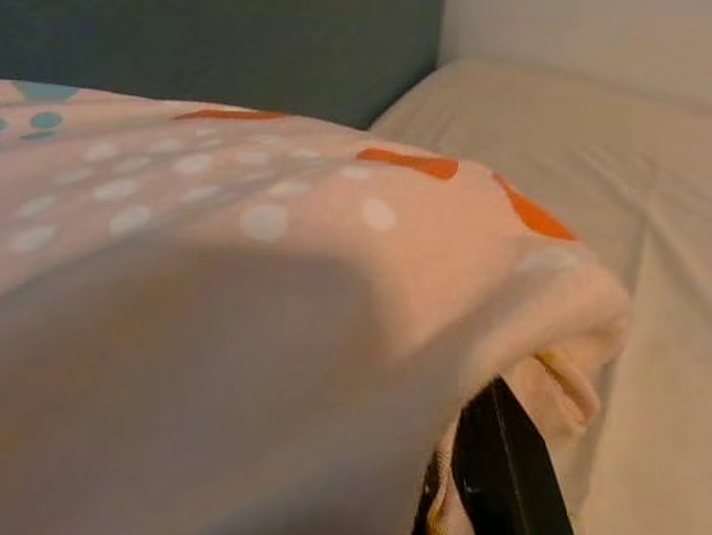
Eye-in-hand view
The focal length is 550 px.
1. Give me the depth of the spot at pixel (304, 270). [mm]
Depth: 84 mm.
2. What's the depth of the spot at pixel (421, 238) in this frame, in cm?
Its depth is about 8.7 cm.
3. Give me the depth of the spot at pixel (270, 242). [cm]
I'd estimate 8.8 cm.
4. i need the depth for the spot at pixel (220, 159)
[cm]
Somewhere near 12.3 cm.
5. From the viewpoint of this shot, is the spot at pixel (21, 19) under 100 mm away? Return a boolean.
False
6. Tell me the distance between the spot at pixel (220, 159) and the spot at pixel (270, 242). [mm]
44 mm
